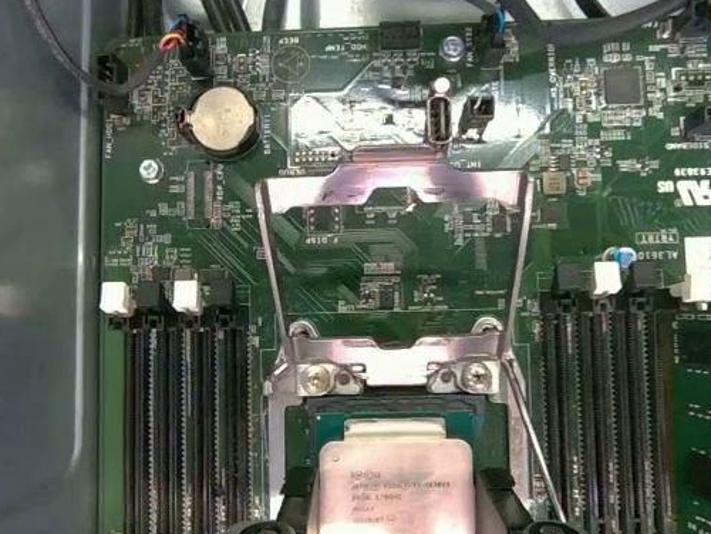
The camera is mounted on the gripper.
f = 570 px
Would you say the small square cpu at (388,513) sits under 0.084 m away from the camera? No.
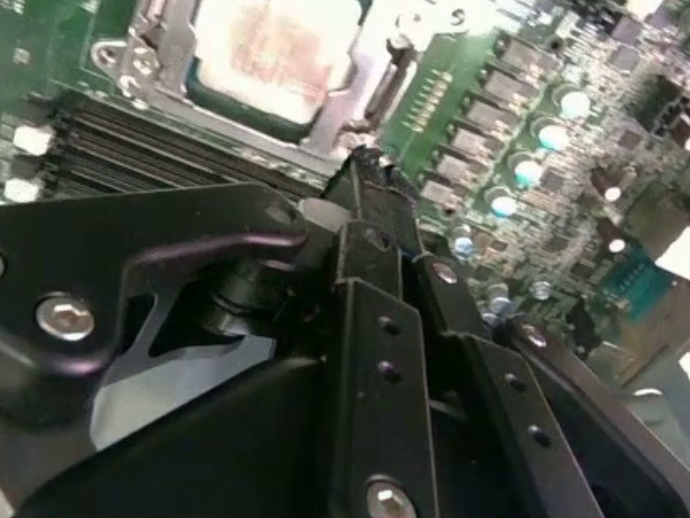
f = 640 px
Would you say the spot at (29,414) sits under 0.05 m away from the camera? No.
